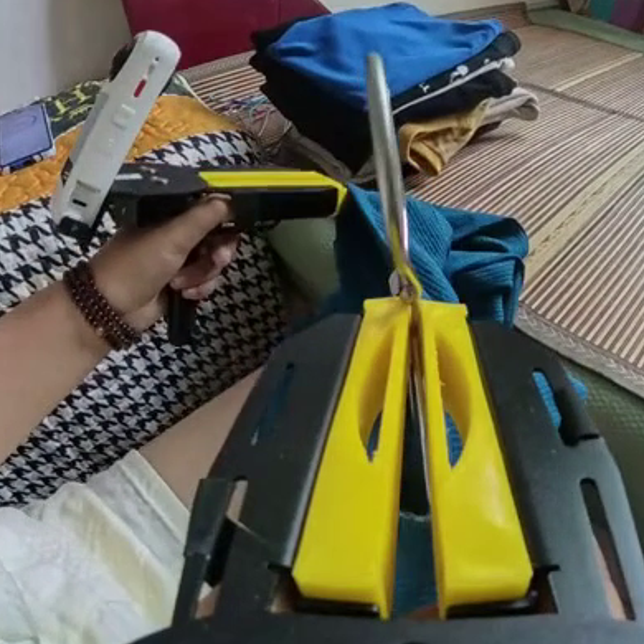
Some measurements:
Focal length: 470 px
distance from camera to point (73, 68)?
roughly 76.6 cm
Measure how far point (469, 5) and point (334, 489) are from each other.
roughly 153.9 cm
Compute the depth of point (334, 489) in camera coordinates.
roughly 7.4 cm
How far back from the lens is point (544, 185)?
roughly 57.4 cm
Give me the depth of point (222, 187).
roughly 28.5 cm
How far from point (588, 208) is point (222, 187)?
roughly 48.1 cm
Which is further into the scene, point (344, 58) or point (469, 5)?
point (469, 5)
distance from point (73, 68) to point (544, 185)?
roughly 86.6 cm
